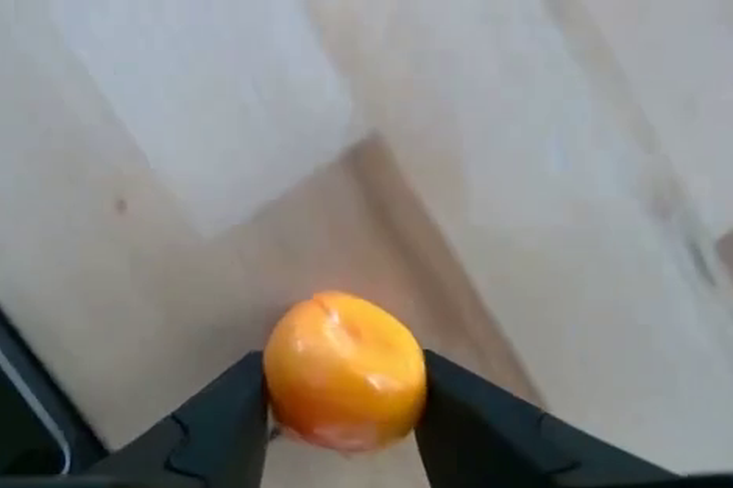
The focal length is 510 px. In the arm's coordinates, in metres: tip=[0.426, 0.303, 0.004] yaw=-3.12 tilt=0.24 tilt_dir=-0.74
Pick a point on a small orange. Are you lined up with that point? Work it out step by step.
Small orange: at (345, 373)
Where the gripper would land: (347, 367)
Error right in the image ≈ 0.001 m
Error up in the image ≈ 0.009 m
Image right, in the arm's axes = (cos(yaw), sin(yaw)) = (cos(-3.12), sin(-3.12)) = (-1.000, -0.022)
Image up, in the arm's axes = (-sin(yaw), cos(yaw)) = (0.022, -1.000)
Move = error right × image right + error up × image up = 0.001 × (-1.000, -0.022) + 0.009 × (0.022, -1.000) = (-0.001, -0.009) m
Goal = tip + move = (0.426, 0.303) + (-0.001, -0.009) = (0.425, 0.294) m
Distance to move = √((-0.001)² + (-0.009)²) = 0.009 m
Lined up (within 0.02 m)? 0.009 < 0.02, so yes
